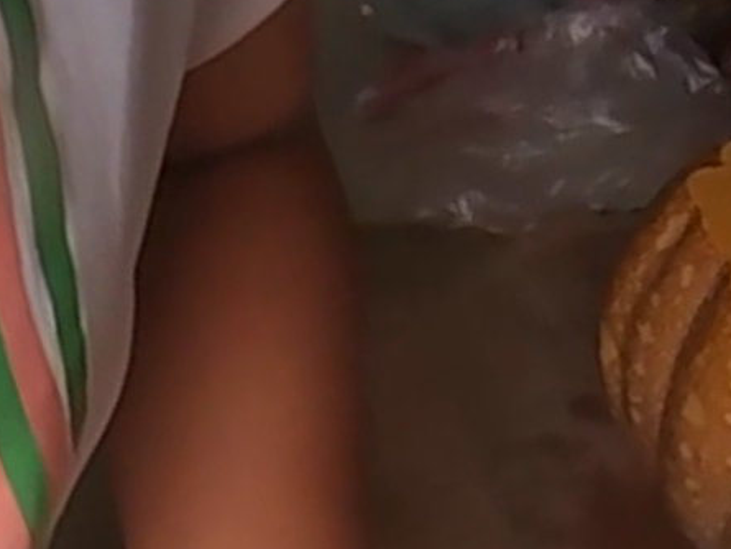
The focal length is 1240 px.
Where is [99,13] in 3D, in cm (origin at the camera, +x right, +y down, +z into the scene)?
(-4.1, -4.0, 20.1)

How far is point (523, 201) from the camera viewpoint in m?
0.74

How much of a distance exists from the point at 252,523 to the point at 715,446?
0.21 meters

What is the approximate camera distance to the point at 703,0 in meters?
1.00

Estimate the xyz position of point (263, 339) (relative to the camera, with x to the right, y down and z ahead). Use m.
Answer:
(-0.026, 0.017, 0.331)

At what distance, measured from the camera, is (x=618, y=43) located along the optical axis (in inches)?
32.79

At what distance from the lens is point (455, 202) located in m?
0.73

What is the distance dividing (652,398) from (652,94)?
0.37 meters

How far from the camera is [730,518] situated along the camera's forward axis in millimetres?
459

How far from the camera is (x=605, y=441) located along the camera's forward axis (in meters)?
0.61

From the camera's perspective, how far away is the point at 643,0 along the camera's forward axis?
832mm

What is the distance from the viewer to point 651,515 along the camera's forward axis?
0.58 m

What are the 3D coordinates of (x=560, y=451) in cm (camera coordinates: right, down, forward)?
(9.9, 8.9, 61.5)

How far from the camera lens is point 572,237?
76.5 centimetres
